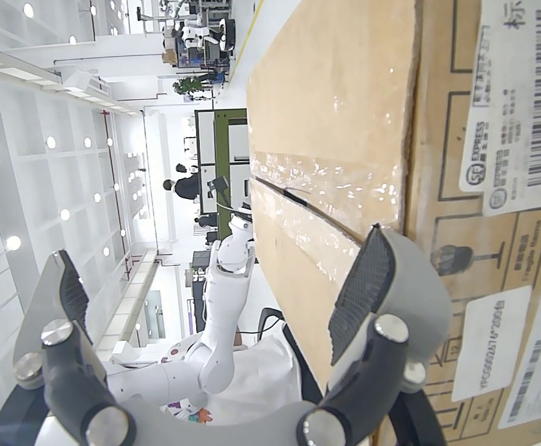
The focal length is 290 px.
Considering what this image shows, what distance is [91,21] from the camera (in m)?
5.51

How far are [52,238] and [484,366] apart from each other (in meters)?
5.90

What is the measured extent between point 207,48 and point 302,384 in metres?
5.66

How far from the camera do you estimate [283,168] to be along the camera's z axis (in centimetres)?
23.7

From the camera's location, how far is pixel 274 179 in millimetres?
272

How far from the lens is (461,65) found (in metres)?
0.09

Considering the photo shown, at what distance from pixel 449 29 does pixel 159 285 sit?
6641mm

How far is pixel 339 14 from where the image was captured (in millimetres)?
123

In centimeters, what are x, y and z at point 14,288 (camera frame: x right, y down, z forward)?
(-404.6, 102.9, 384.7)

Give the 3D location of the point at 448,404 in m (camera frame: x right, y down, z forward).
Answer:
(0.076, 0.077, 0.125)

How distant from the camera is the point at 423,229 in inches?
3.92

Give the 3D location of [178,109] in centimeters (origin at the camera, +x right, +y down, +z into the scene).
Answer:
(-205.7, -250.5, 613.3)

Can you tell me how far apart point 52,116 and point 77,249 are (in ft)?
8.34

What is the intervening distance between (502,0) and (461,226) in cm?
6.7

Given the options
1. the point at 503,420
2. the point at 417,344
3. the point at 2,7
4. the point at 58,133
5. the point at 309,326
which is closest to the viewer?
the point at 417,344

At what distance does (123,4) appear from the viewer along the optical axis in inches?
221.48

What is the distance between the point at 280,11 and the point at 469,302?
3362 mm

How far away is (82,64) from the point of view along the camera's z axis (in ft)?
15.11

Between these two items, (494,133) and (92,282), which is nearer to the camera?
(494,133)

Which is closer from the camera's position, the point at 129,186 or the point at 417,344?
the point at 417,344

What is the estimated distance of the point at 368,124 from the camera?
114 millimetres

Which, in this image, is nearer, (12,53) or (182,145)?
(12,53)

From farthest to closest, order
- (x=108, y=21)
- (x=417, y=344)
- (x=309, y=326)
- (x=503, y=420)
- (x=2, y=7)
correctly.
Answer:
1. (x=108, y=21)
2. (x=2, y=7)
3. (x=309, y=326)
4. (x=503, y=420)
5. (x=417, y=344)
